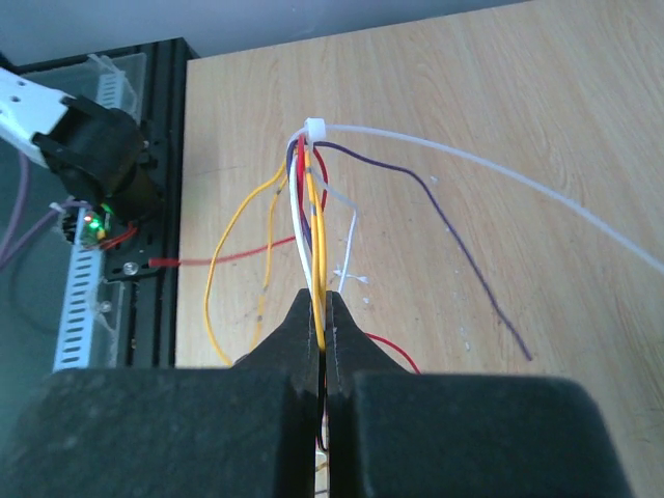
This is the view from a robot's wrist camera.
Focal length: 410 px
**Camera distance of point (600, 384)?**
about 375 millimetres

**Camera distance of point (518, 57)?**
about 561 millimetres

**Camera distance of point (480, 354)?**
about 398 millimetres

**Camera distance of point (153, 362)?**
about 428 millimetres

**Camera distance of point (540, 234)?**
about 445 millimetres

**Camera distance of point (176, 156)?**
about 546 millimetres

